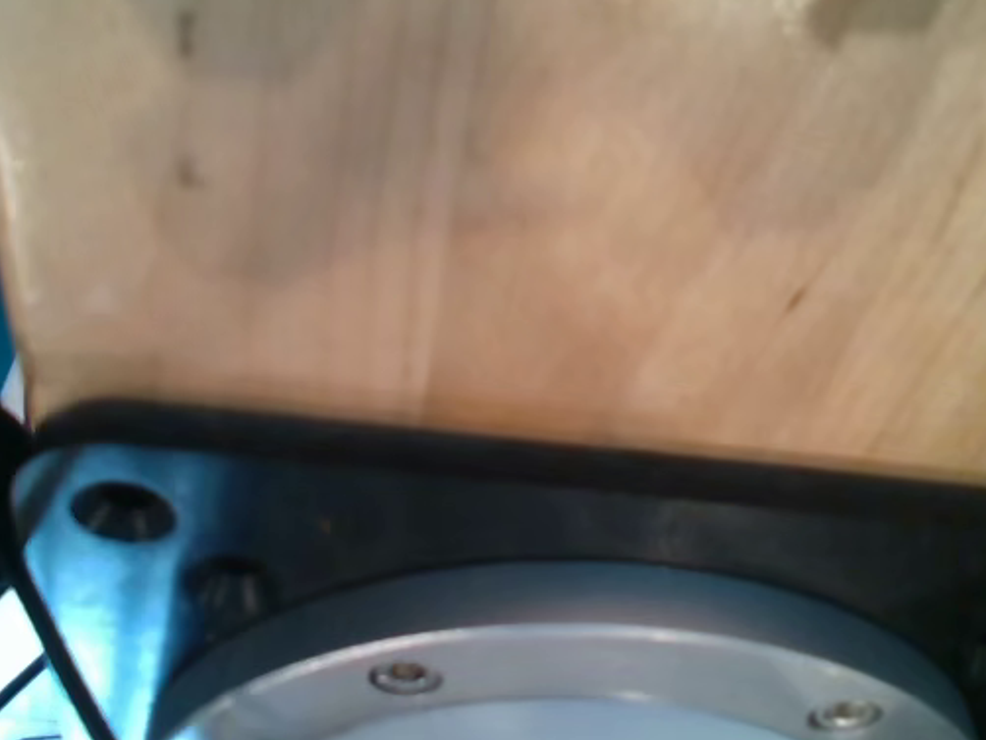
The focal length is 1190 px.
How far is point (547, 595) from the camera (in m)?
0.13
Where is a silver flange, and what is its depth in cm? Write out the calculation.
Position in the image: (592, 686)
Edges: (175, 691), (955, 691)
Span in pixels = 955 - 175 = 780 px
True span ≈ 9.8 cm
Depth = focal length · true span / span in pixels = 1190 · 9.8 / 780 = 15.0 cm
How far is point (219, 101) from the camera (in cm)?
10.4
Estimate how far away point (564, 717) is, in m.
0.14
